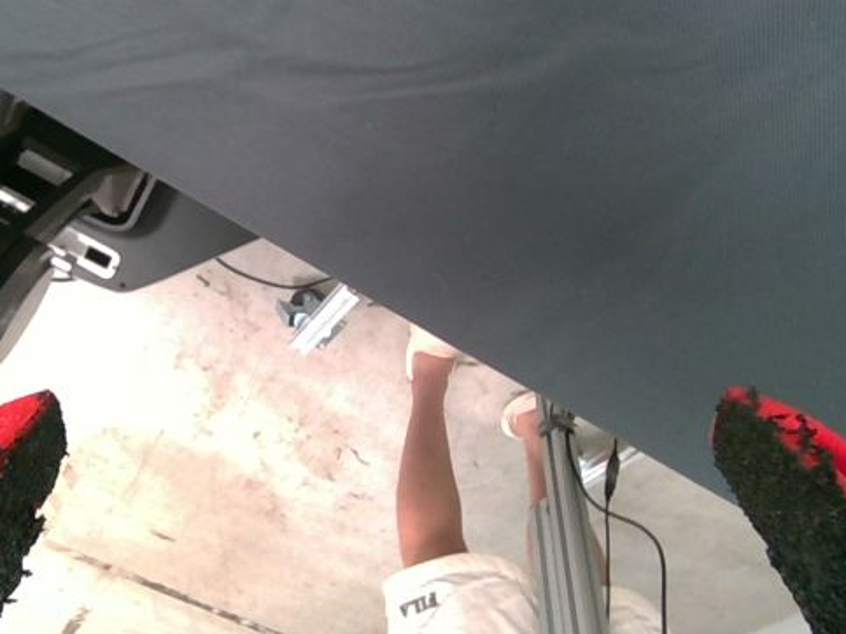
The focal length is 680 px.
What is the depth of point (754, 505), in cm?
8.7
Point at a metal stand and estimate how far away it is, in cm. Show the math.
Position in the image: (573, 617)
Opposite edges: (535, 537), (591, 530)
Apparent span = sqrt((591 - 535)^2 + (537 - 530)^2) = 56 px
Real span ≈ 7.9 cm
Distance = focal length * real span / apparent span = 680 * 7.9 / 56 = 95.9 cm
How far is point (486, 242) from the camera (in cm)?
25.1
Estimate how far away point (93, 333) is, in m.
1.589
